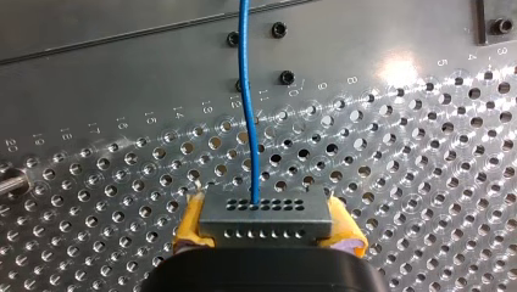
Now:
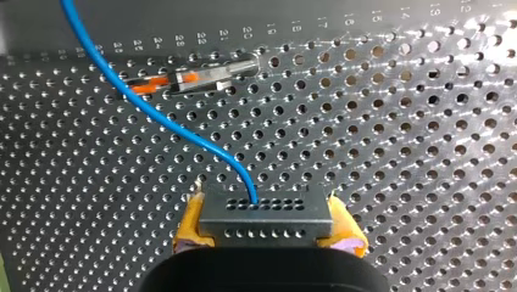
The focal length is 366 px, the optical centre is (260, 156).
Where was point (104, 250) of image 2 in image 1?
out of view
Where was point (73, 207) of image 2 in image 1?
out of view
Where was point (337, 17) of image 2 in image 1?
[107, 122]
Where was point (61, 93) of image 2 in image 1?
out of view
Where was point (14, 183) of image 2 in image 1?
out of view
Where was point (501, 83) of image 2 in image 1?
[286, 172]
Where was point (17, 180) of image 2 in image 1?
out of view
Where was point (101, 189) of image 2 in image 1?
out of view
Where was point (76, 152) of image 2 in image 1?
out of view
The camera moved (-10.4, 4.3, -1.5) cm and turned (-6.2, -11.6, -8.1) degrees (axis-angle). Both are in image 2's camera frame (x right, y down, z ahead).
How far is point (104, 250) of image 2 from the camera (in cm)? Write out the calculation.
Match in image 1: out of view, so can't triangulate
Depth ~ 40.1 cm
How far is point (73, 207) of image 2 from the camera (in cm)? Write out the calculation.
Match in image 1: out of view, so can't triangulate
Depth ~ 39.5 cm
